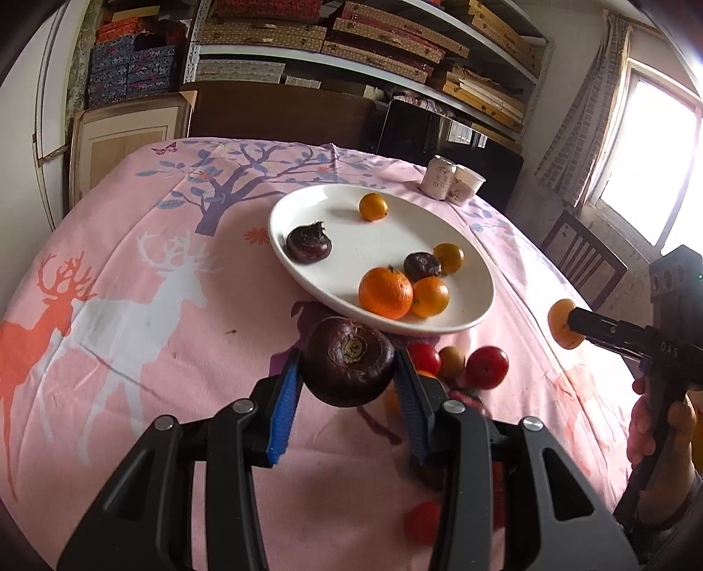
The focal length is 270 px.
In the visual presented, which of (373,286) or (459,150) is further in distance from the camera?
(459,150)

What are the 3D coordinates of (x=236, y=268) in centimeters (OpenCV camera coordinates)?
(-10.4, -2.0, 23.8)

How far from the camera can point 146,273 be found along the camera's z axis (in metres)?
0.195

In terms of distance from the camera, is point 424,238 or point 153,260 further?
point 424,238

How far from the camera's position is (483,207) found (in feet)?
1.965

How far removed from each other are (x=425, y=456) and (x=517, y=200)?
186.2 cm

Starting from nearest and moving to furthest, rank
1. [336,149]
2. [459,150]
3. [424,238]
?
1. [424,238]
2. [336,149]
3. [459,150]

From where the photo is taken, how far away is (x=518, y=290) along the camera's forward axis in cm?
35.2

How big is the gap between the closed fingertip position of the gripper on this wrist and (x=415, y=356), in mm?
80

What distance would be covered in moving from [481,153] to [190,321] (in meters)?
1.576

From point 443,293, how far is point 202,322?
0.668ft

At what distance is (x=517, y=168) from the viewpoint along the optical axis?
1.318 metres

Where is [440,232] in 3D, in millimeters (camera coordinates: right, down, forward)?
(131, -81, 360)

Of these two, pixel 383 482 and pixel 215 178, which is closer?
pixel 383 482

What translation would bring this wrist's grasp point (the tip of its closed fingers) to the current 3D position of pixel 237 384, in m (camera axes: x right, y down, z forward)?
(-0.073, 0.028, 0.030)

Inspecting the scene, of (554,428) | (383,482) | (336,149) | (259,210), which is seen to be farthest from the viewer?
(336,149)

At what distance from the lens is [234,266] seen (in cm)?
23.9

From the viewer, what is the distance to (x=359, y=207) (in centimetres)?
34.8

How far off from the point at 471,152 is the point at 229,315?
1.492 metres

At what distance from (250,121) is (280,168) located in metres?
0.766

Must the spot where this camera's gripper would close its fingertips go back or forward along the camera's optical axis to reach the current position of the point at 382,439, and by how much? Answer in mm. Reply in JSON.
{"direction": "forward", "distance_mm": 27}

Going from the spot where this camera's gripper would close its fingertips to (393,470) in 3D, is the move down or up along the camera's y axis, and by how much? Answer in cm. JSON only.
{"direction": "down", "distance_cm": 8.0}

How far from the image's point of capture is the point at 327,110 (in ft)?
3.355

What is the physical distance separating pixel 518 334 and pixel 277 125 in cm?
118.5

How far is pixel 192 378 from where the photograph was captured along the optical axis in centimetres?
15.2

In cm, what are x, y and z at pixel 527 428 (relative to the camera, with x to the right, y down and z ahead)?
(5.4, 4.2, 6.0)

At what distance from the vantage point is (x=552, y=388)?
8.58 inches
